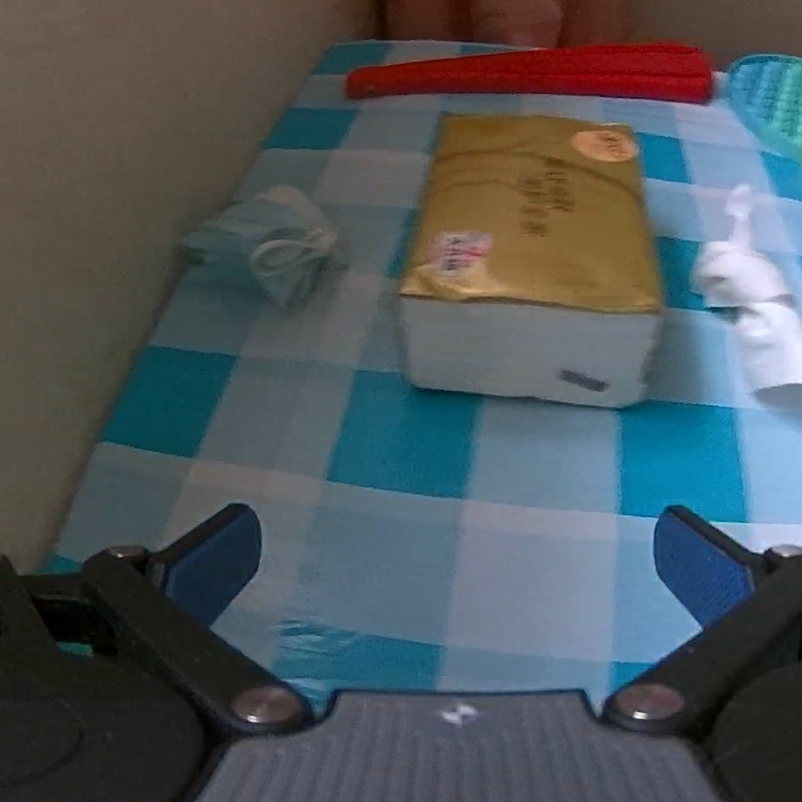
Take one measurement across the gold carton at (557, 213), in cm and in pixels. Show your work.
Actual span ≈ 9.4 cm
Edges: (422, 203), (647, 220)
Span in the image = sqrt((647 - 422)^2 + (220 - 203)^2) = 226 px
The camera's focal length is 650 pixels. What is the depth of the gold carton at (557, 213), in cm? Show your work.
Depth = focal length * actual span / span in the image = 650 * 9.4 / 226 = 27.0 cm
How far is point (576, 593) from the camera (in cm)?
22.2
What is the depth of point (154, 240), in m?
0.303
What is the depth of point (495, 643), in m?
0.210
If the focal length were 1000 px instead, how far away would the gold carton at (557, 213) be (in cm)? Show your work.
Depth = focal length * actual span / span in the image = 1000 * 9.4 / 226 = 41.6 cm
